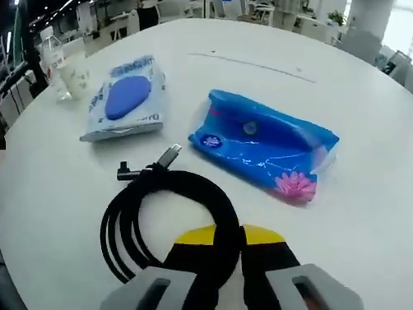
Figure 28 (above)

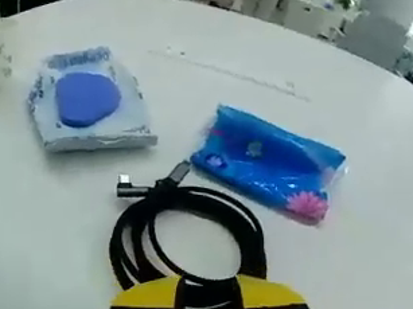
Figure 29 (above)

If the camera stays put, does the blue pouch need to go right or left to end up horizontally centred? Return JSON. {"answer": "left"}
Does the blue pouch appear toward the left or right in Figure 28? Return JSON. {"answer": "right"}
